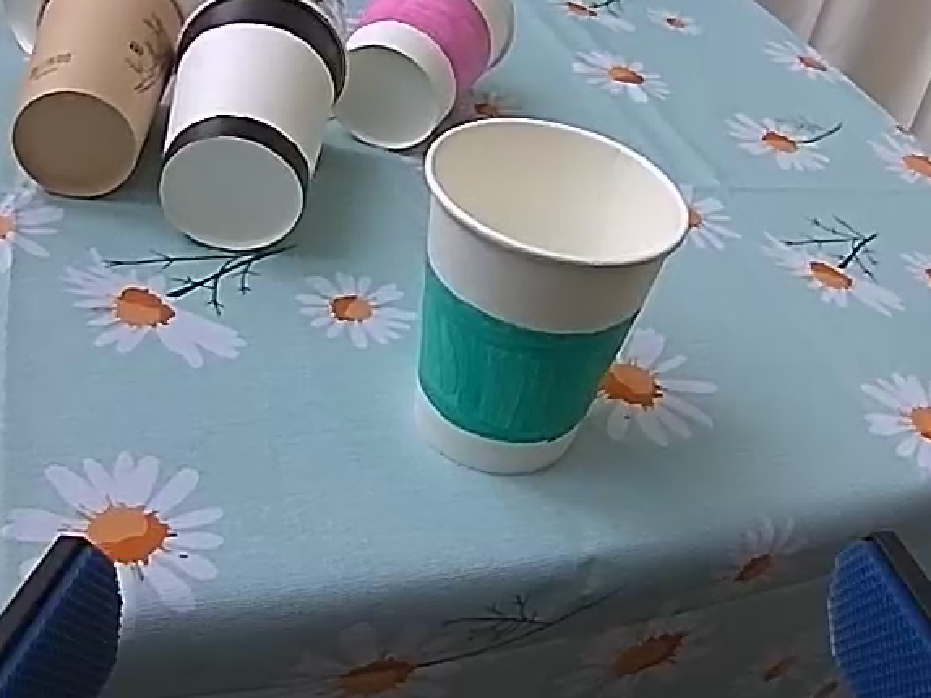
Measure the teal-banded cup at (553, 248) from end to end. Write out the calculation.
True span ≈ 10.5 cm
Opposite edges: (545, 466), (559, 124)
Span in the image = √((559 - 545)² + (466 - 124)²) = 342 px
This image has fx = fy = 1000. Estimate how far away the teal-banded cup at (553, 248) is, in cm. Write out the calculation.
Distance from the camera = focal length · true span / span in the image = 1000 · 10.5 / 342 = 30.7 cm
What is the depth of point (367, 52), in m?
0.423
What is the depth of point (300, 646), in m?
0.259
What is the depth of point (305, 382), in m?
0.322
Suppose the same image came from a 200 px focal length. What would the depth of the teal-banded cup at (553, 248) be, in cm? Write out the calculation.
Distance from the camera = focal length · true span / span in the image = 200 · 10.5 / 342 = 6.1 cm
